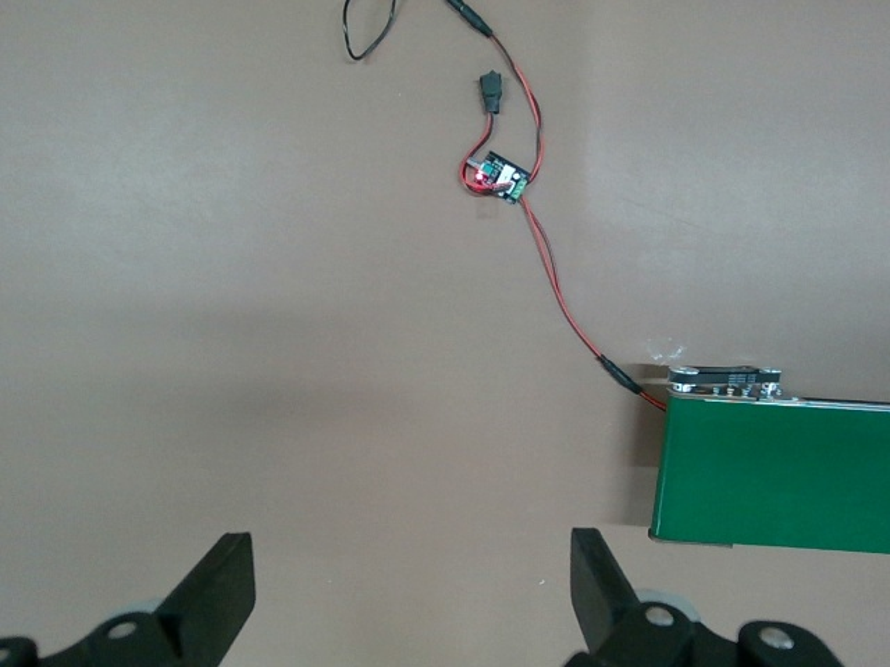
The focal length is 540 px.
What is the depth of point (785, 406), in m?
0.518
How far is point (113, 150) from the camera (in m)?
0.558
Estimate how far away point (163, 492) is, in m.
0.625
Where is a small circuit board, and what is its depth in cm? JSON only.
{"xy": [495, 173], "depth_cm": 54.4}
